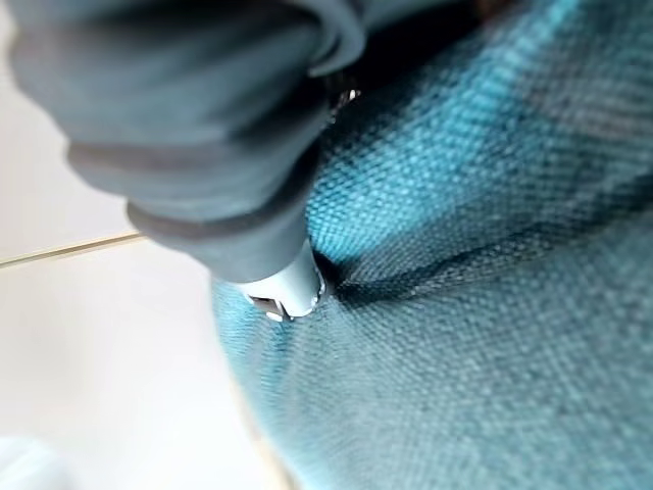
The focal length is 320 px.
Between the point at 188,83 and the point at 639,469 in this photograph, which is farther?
the point at 639,469

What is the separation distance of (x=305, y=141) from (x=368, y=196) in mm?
26

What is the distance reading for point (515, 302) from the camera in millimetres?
69

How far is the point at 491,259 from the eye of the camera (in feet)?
0.25

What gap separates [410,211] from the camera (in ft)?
0.24

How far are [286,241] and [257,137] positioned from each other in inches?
1.06

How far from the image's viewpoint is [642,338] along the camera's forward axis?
0.06 meters

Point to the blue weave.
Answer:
[489,307]

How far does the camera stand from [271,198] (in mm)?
60

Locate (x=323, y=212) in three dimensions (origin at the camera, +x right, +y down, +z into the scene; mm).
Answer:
(3, -12, 82)

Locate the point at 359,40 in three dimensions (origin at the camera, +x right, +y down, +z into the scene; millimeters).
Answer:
(8, -34, 51)

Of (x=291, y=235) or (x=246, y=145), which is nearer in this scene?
(x=246, y=145)

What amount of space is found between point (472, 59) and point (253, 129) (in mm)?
41

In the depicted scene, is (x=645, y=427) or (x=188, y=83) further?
(x=645, y=427)

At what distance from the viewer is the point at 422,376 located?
95 millimetres

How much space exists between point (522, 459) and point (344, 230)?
7.6 centimetres

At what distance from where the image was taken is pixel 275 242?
2.74 inches

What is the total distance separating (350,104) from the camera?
0.07m
